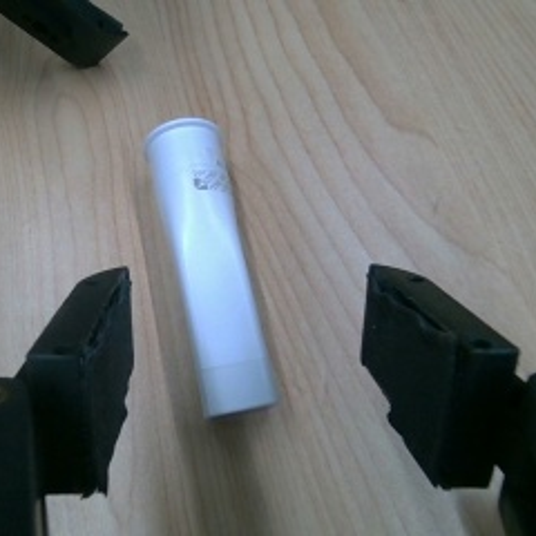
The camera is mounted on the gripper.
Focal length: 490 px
* **the white tube at [213, 262] - width:** 0.019 meters
* **length (the white tube at [213, 262]):** 0.088 meters
* **the white tube at [213, 262] depth value:** 0.136 meters
